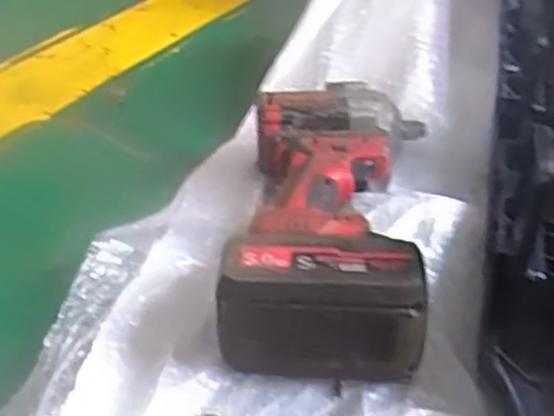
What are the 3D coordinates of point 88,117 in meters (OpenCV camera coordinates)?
(-0.192, -0.092, 0.734)

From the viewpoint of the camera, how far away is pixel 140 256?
20.24 inches

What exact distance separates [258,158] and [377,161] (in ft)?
0.330

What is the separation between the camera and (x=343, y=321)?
407 mm

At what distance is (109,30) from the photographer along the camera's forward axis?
2.932 ft

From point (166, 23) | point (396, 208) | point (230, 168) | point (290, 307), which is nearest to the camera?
point (290, 307)

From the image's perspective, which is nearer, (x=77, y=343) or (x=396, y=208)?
(x=77, y=343)

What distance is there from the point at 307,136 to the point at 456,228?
13.4 centimetres

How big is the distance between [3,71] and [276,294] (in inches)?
21.92

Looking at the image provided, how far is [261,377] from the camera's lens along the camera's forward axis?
1.464 ft

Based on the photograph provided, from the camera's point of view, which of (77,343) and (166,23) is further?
(166,23)

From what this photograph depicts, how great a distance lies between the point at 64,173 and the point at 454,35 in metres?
0.410

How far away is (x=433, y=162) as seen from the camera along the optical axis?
62.5 centimetres

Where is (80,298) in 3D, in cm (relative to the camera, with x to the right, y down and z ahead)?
(-13.0, 6.0, 47.4)

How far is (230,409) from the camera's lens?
43.4 centimetres

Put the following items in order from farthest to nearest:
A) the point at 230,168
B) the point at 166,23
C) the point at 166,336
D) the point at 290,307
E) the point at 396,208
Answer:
the point at 166,23 > the point at 230,168 > the point at 396,208 > the point at 166,336 > the point at 290,307

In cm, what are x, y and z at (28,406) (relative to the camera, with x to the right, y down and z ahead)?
(-14.3, 11.4, 41.1)

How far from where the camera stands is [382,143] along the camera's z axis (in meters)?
0.563

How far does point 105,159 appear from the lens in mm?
651

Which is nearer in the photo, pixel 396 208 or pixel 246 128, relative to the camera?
pixel 396 208

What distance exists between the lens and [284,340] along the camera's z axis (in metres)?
0.418

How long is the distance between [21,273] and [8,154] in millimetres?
134

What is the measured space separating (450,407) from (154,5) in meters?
0.675
